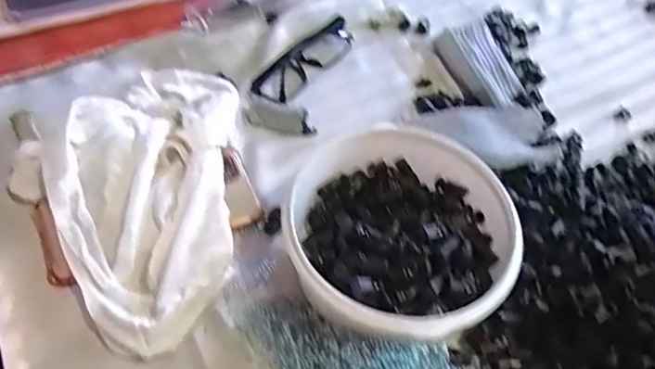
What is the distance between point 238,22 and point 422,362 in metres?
0.41

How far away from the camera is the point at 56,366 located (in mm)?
369

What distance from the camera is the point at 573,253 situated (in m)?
0.42

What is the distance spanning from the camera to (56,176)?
43.5cm

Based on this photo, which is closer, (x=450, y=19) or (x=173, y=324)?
(x=173, y=324)

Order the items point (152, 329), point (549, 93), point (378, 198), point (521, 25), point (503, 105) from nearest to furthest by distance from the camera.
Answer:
point (152, 329), point (378, 198), point (503, 105), point (549, 93), point (521, 25)

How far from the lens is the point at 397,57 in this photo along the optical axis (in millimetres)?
600

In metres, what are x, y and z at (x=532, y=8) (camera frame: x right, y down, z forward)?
(0.246, -0.211, 0.666)

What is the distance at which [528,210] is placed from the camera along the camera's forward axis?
0.45m

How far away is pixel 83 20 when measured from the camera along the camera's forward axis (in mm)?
608

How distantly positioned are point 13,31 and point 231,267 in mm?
377

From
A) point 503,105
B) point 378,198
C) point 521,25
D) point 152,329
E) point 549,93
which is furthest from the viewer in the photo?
point 521,25

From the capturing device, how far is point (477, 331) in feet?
1.33

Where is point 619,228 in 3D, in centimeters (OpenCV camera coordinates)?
(22.3, 3.4, 42.3)

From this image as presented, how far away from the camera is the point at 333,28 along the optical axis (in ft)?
1.96

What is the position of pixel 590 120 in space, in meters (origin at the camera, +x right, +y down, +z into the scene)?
(0.267, -0.065, 0.562)

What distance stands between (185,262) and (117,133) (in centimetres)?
13.8

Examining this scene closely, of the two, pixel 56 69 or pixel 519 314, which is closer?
pixel 519 314

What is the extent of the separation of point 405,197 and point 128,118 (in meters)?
0.24

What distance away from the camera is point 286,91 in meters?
0.56

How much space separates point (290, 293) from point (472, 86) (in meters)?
0.29

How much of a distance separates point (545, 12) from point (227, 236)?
1.584 ft

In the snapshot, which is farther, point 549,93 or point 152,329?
point 549,93
